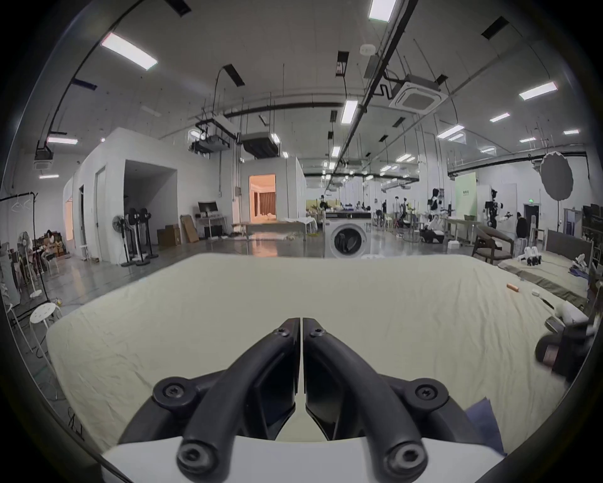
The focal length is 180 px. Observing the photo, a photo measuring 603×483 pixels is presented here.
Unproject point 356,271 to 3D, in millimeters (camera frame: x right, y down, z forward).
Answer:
(265, 144, 836)

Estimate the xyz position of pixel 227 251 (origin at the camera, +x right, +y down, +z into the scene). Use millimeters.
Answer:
(-1737, 225, 3917)

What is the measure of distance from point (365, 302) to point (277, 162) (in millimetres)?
7250

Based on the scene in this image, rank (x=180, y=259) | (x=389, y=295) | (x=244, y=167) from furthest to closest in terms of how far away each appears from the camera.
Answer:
(x=244, y=167), (x=180, y=259), (x=389, y=295)

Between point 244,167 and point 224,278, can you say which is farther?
point 244,167

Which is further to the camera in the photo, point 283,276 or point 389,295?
point 283,276

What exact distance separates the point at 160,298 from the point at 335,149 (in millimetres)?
8260

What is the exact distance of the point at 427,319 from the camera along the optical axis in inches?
15.47

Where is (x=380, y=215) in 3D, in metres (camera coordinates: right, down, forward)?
(3.674, -1.217, 7.800)

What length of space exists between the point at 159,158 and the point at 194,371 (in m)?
5.550

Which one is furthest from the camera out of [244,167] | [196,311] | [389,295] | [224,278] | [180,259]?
[244,167]

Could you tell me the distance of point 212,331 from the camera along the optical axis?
14.97 inches

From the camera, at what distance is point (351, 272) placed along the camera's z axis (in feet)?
2.712

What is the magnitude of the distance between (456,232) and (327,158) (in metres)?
6.783

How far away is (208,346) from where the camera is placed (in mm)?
325

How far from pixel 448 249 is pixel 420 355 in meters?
4.749

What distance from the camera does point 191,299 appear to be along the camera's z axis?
53.4 cm

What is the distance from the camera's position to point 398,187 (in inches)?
302.56

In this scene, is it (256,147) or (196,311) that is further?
(256,147)

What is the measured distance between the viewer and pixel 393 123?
6.689 metres

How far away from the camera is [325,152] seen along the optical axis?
329.30 inches

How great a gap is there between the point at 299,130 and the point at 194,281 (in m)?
9.546

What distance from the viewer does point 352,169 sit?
317.47 inches
